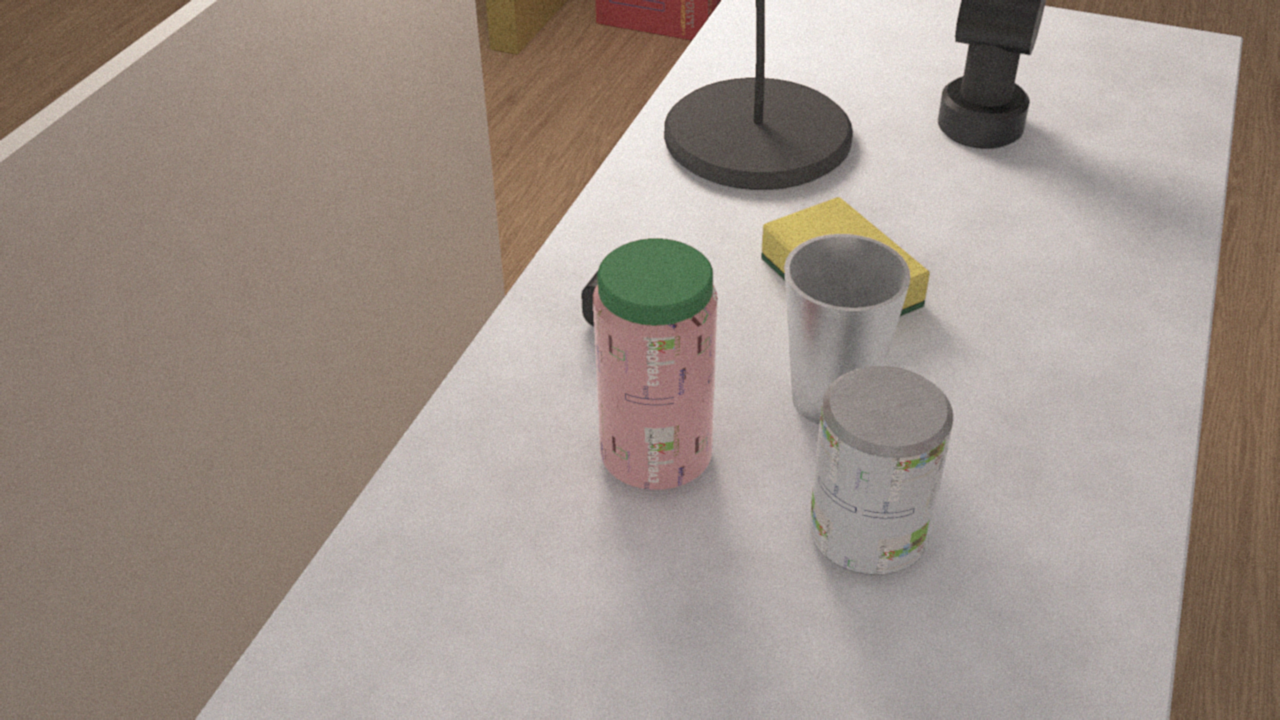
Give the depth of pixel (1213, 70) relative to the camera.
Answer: Depth: 1.241 m.
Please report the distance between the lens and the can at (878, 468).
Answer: I'd estimate 0.735 m.
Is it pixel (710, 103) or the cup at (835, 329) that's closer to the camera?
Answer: Going with the cup at (835, 329).
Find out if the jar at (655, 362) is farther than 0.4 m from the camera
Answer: Yep.
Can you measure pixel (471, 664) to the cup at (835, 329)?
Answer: That's roughly 0.299 m.
